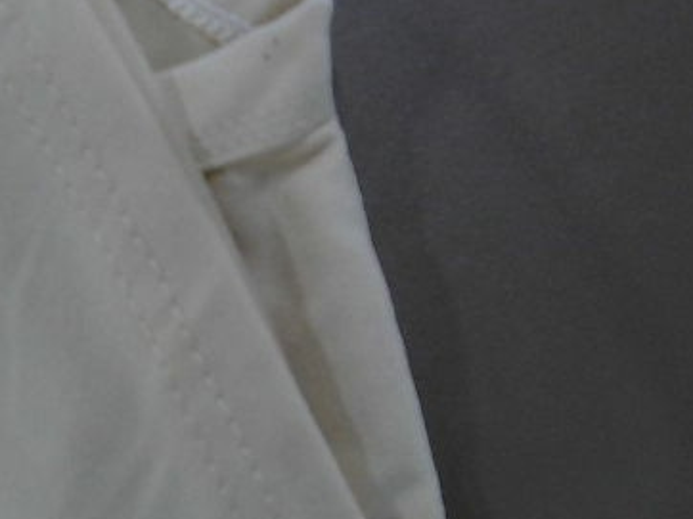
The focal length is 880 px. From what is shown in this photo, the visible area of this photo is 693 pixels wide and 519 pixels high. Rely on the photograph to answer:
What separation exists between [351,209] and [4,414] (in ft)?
0.21

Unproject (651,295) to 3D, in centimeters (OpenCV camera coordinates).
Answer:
(5.1, 0.6, 15.3)

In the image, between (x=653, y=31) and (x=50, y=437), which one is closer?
(x=50, y=437)

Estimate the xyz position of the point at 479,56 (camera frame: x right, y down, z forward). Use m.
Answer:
(0.022, -0.034, 0.154)

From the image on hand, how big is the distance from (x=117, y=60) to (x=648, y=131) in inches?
3.51

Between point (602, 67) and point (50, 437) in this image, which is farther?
point (602, 67)

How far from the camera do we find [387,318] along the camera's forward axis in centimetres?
14.3

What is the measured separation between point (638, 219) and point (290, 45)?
6.5 cm

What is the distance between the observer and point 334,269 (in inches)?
5.62

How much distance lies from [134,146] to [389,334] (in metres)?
0.05

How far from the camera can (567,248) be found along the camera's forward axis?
0.500ft

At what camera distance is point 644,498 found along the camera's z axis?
0.15m

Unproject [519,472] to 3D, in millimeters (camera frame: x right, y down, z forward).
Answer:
(29, 35, 148)

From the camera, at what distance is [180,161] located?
0.465ft

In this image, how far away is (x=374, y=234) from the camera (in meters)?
0.15

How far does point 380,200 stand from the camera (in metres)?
0.15

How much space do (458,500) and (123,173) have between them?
0.252ft

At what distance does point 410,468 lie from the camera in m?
0.14

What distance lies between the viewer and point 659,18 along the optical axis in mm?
158
